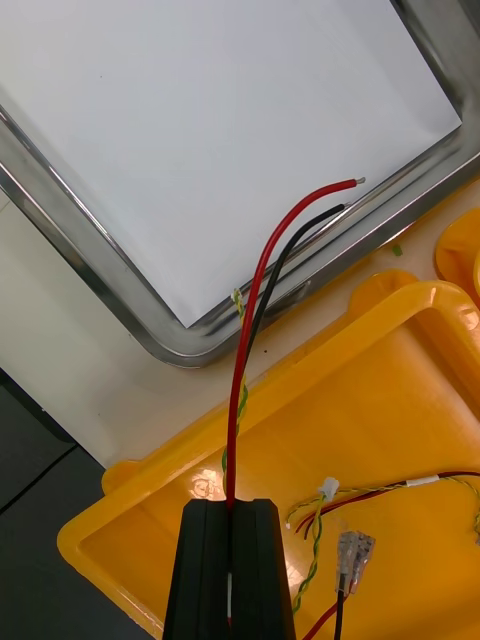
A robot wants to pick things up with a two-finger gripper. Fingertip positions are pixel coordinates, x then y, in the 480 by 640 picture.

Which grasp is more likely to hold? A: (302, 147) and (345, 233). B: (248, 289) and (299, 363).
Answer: A

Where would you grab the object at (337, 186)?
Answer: [[294, 177], [319, 220]]

